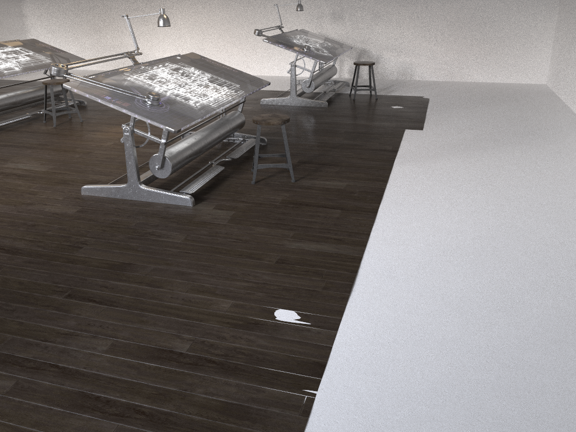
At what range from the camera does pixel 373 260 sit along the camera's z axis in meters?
3.09

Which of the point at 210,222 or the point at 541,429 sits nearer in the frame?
the point at 541,429

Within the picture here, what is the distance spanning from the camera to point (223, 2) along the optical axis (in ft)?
31.3

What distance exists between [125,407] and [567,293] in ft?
7.32

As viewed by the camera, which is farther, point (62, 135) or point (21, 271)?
point (62, 135)

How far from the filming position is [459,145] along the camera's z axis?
17.3ft

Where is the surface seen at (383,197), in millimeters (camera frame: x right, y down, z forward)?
(741, -141, 4000)

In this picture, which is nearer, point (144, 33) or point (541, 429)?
point (541, 429)

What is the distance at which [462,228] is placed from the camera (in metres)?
3.48

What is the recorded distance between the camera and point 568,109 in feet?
22.2

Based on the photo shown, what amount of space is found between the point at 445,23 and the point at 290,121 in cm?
408

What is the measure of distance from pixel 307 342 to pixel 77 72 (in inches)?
395

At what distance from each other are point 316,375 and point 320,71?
249 inches

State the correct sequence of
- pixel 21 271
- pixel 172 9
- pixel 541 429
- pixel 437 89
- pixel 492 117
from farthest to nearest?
1. pixel 172 9
2. pixel 437 89
3. pixel 492 117
4. pixel 21 271
5. pixel 541 429

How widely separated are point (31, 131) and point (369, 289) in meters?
4.95

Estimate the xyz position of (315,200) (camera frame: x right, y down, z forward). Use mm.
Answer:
(211, -122, 3966)

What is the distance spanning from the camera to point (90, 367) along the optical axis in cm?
226

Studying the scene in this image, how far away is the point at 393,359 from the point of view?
2.28m

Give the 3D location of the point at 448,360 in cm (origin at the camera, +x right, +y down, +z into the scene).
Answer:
(69, 62, 227)

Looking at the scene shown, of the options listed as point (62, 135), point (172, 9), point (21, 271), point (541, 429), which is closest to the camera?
point (541, 429)

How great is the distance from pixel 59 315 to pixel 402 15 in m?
7.95

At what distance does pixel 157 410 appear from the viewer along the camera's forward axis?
79.8 inches

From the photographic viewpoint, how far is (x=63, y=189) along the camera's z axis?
14.0 feet
